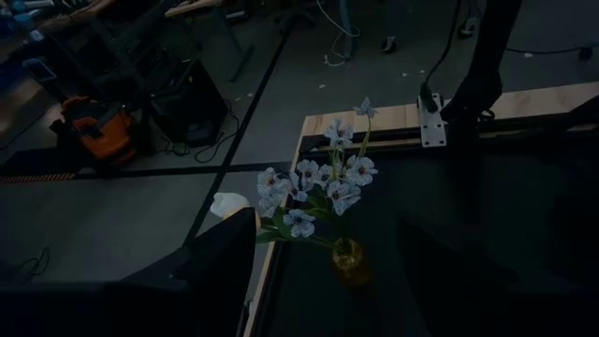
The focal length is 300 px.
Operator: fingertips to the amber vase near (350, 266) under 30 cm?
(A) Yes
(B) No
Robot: B
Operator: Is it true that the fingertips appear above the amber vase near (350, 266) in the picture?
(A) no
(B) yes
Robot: B
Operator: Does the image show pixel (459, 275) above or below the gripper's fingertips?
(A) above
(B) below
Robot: B
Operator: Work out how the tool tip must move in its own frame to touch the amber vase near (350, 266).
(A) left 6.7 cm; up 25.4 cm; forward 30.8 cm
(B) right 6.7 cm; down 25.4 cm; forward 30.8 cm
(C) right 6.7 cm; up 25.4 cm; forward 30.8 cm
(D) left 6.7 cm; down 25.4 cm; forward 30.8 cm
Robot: B
